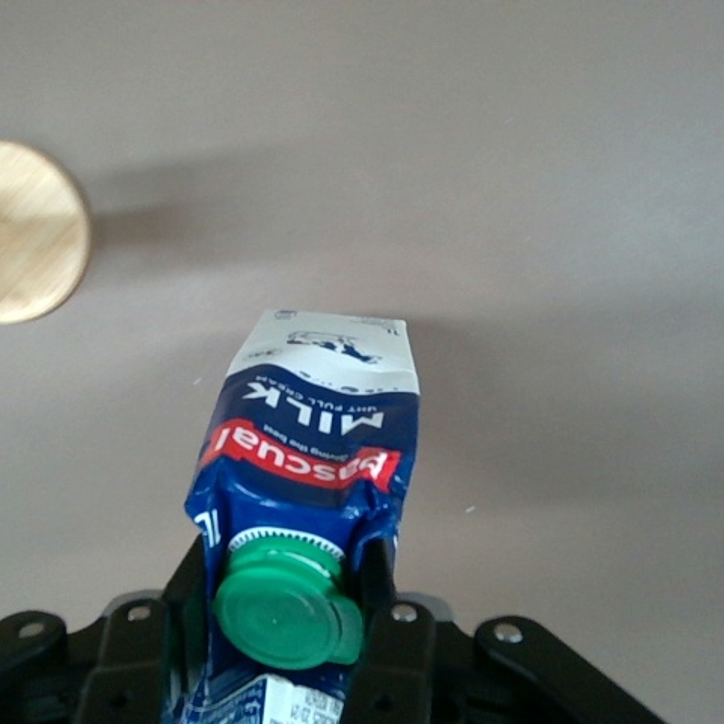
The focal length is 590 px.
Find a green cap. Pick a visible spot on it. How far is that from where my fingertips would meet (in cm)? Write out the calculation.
Where the fingertips would meet: at (287, 589), depth ≈ 16.4 cm
Green cap: at (281, 610), depth ≈ 13.4 cm
Forward = object depth - fingertip depth = 13.4 - 16.4 = -3.0 cm
Right of the fingertips ≈ 0.0 cm
Down from the fingertips ≈ -0.7 cm
Distance = √(forward² + right² + down²) = √((-3.0)² + 0.0² + (-0.7)²) = 3.1 cm
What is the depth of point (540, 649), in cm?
10.4
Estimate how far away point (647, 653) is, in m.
0.421
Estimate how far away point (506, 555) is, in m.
0.420
